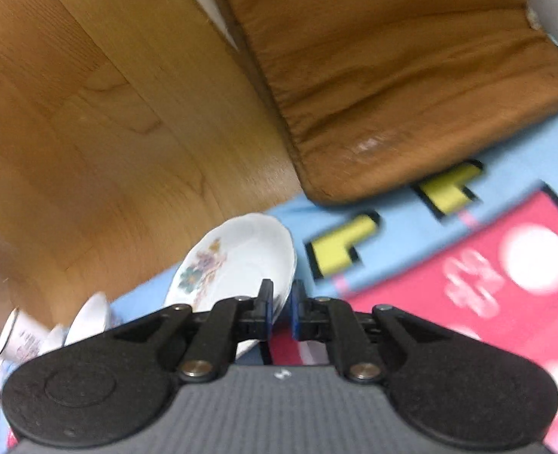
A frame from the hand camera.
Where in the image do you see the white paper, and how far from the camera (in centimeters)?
no white paper in view

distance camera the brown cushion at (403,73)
21.0 cm

